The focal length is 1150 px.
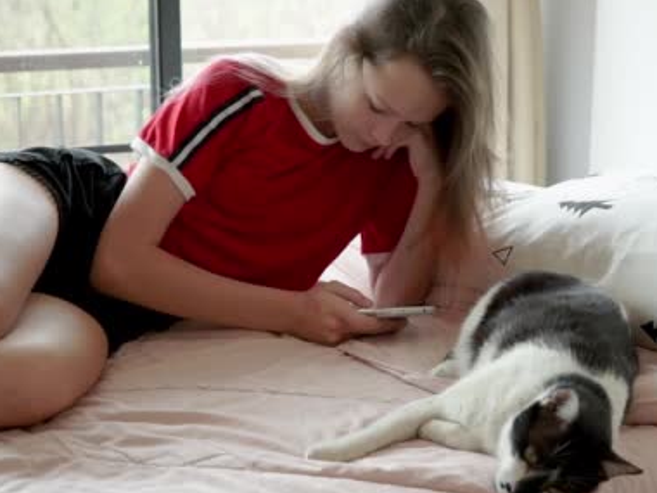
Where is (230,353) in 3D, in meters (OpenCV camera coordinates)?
(-0.15, 0.16, 1.76)

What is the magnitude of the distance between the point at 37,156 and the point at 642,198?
1.00 meters

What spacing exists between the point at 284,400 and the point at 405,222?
1.75 ft

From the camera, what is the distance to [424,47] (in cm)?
169

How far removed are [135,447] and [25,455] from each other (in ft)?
0.43

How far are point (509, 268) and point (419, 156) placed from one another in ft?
0.82

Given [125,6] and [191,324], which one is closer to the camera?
[191,324]

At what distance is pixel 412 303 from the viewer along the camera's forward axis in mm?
2000

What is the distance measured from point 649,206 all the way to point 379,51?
0.52 m

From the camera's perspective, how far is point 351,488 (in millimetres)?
1318

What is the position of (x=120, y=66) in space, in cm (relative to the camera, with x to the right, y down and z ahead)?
(-57, -49, 318)

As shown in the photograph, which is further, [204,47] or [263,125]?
[204,47]

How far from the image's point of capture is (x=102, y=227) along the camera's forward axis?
74.4 inches

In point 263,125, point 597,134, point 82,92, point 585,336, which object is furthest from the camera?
point 82,92

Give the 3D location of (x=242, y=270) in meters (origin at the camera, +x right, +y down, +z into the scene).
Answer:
(-0.14, 0.04, 1.92)

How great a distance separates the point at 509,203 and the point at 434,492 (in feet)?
2.80

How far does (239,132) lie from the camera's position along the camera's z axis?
6.13 feet

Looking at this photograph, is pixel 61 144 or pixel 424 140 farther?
pixel 61 144

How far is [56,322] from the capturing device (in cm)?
165

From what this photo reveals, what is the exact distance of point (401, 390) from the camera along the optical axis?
1.67 meters

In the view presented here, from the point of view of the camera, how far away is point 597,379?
58.0 inches

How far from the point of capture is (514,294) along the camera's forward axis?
176 cm

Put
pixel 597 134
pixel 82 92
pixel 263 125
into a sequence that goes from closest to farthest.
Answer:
pixel 263 125 → pixel 597 134 → pixel 82 92
